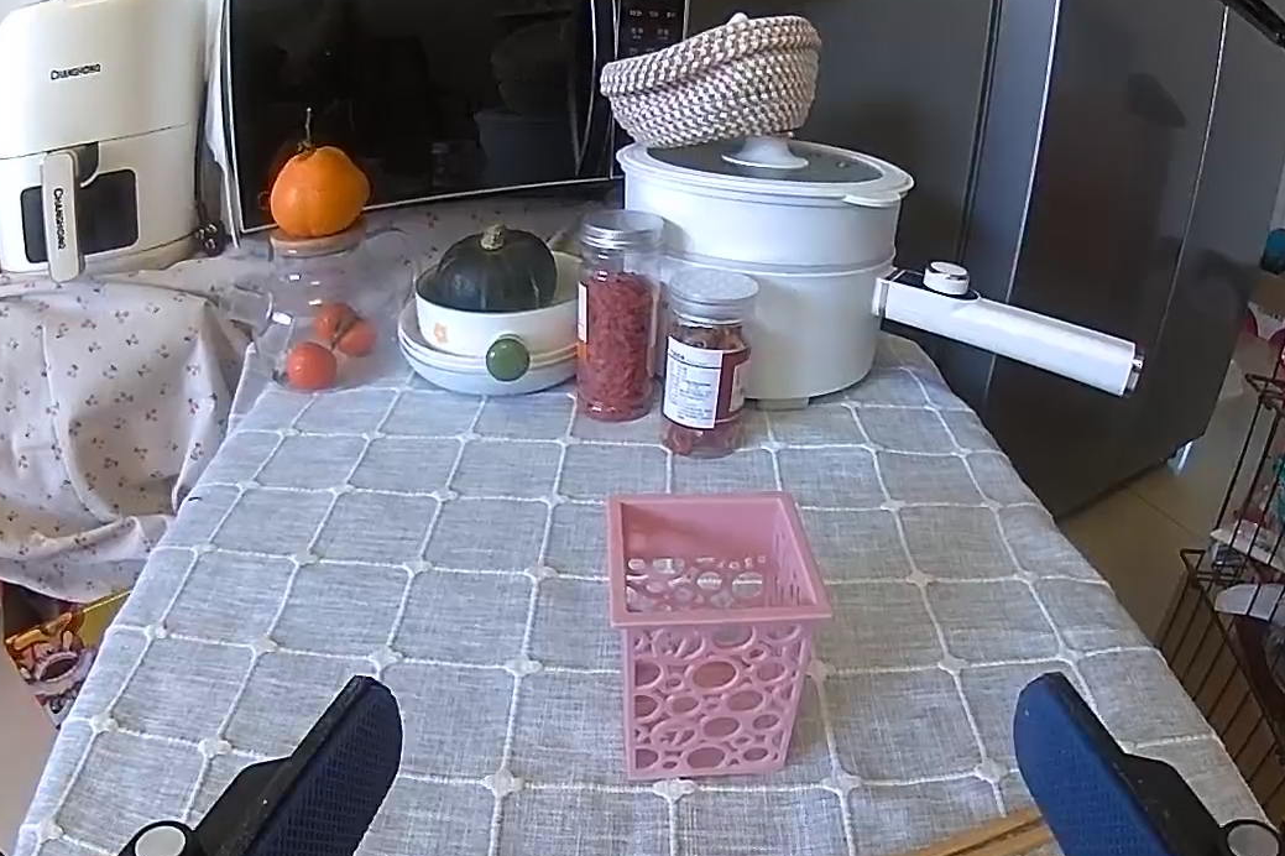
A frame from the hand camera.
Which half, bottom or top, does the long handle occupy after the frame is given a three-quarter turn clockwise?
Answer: top
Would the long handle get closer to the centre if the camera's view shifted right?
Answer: yes
